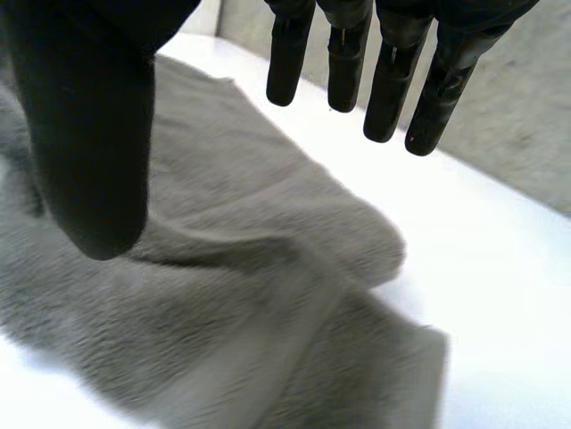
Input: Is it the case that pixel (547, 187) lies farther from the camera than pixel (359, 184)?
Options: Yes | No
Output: Yes
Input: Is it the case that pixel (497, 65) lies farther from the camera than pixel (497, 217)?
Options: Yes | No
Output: Yes
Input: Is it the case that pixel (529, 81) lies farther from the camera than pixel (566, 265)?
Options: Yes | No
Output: Yes
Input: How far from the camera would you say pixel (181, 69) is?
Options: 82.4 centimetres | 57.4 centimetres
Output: 57.4 centimetres
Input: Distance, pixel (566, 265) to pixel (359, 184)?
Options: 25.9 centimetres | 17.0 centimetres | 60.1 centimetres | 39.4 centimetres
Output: 25.9 centimetres
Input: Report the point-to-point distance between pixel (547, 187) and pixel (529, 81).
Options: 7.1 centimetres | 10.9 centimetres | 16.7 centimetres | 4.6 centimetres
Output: 16.7 centimetres
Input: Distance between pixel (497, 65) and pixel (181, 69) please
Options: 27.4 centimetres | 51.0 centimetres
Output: 51.0 centimetres
